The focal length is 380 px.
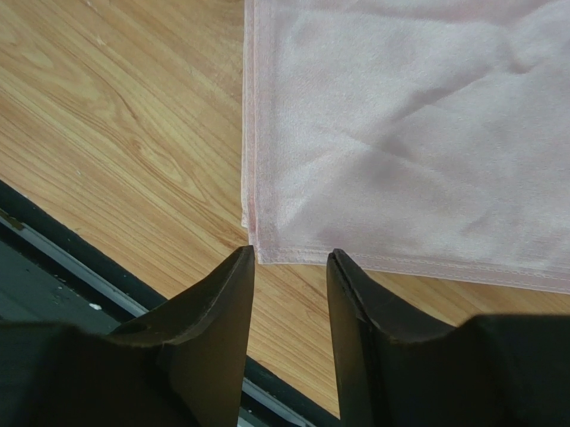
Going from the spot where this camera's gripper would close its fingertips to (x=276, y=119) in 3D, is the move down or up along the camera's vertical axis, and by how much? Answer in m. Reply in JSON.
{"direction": "up", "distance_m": 0.058}

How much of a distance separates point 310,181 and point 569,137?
10.5 centimetres

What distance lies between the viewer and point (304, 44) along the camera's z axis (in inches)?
6.05

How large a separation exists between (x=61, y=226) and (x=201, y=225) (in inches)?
3.61

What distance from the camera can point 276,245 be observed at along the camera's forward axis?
7.68 inches

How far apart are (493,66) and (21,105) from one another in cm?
22.1

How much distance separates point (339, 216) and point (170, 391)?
0.442ft

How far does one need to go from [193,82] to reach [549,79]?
0.143 m

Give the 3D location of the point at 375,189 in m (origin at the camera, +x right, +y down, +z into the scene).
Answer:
(0.041, -0.011, 0.172)

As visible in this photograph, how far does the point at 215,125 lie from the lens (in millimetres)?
177

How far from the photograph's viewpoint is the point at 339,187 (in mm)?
175

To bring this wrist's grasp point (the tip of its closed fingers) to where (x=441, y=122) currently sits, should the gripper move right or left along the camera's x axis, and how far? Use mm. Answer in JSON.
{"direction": "right", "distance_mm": 62}

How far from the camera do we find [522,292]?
177mm

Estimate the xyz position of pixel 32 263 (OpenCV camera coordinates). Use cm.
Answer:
(-15.9, 3.2, 24.2)

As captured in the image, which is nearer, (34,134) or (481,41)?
(481,41)

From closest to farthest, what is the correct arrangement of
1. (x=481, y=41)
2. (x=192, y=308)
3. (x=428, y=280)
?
1. (x=192, y=308)
2. (x=481, y=41)
3. (x=428, y=280)

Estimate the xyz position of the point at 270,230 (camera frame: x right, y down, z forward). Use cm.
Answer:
(-0.7, 0.8, 19.2)

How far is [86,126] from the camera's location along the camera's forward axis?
193 mm

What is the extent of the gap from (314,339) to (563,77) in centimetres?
16.8

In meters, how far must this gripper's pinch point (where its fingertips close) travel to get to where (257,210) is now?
0.045

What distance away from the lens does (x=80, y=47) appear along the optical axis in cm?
17.6

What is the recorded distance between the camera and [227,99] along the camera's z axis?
0.560 feet

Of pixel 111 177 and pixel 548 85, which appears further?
pixel 111 177

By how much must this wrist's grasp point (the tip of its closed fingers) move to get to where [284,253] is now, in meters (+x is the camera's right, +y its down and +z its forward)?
(-0.002, 0.004, 0.047)

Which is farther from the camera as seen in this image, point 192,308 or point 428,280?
point 428,280

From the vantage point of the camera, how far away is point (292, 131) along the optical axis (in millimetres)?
170

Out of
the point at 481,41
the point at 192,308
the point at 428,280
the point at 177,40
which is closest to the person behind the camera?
the point at 192,308
